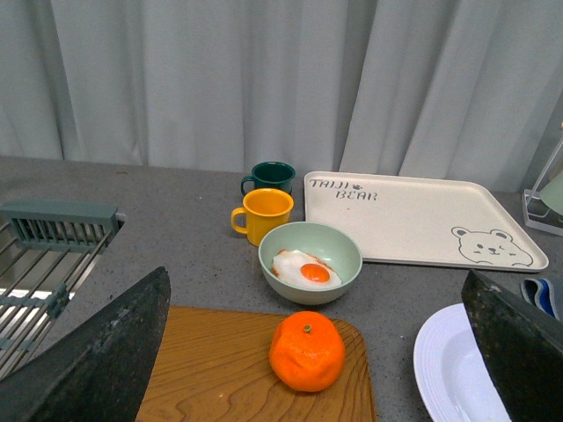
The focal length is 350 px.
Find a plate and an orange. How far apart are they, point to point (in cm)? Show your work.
Plate: at (403, 220), depth ≈ 62.7 cm
Orange: at (308, 351), depth ≈ 31.9 cm
Offset across the image ≈ 22.6 cm
Depth offset = 62.7 − 31.9 = 30.8 cm
Distance = √(offset across the image² + depth offset²) = √(22.6² + 30.8²) = 38.2 cm
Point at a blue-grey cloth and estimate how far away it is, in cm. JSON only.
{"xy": [540, 292], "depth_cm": 47.3}
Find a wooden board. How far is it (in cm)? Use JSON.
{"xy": [214, 374], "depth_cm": 35.0}
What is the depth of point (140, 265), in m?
0.497
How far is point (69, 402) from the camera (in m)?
0.060
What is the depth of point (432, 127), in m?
0.666
